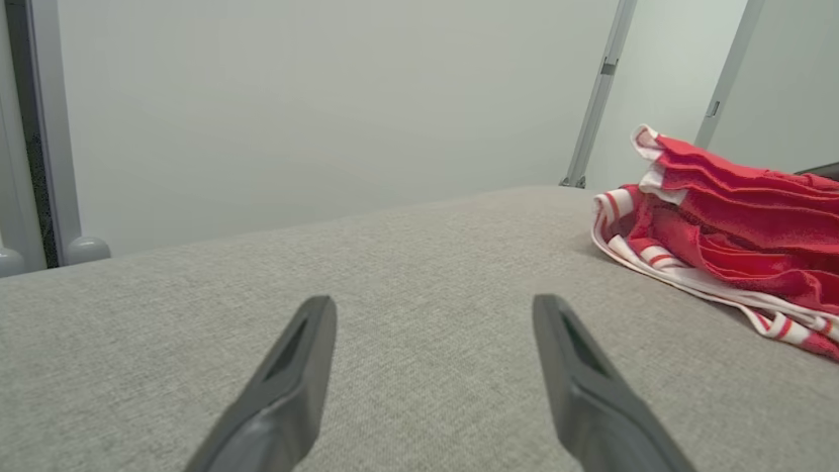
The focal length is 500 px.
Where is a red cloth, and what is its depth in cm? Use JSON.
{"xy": [802, 241], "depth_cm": 25.9}
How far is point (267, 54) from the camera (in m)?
0.55
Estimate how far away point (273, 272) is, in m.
0.24
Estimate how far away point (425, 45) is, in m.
0.70
